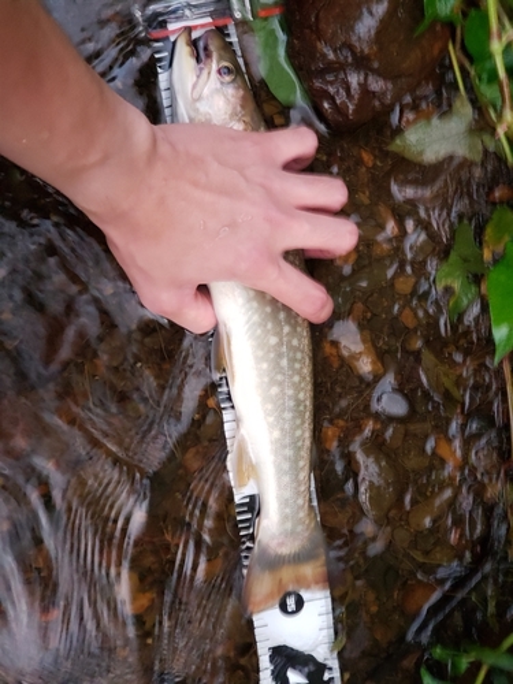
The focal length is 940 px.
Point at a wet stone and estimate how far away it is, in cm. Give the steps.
Position in the image: (375, 482)
Edges: (368, 445), (383, 521)
Apparent size = sqrt((383 - 368)**2 + (521 - 445)**2) = 77 px
Real size ~ 4.4 cm
Distance from the camera = focal length * real size / apparent size = 940 * 4.4 / 77 = 53.7 cm
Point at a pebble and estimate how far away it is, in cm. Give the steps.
Position in the image: (431, 509)
Edges: (411, 527), (454, 489)
Apparent size = sqrt((454 - 411)**2 + (527 - 489)**2) = 57 px
Real size ~ 3.4 cm
Distance from the camera = focal length * real size / apparent size = 940 * 3.4 / 57 = 56.1 cm
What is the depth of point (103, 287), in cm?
48.9
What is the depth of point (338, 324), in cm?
52.8
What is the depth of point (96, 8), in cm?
48.6
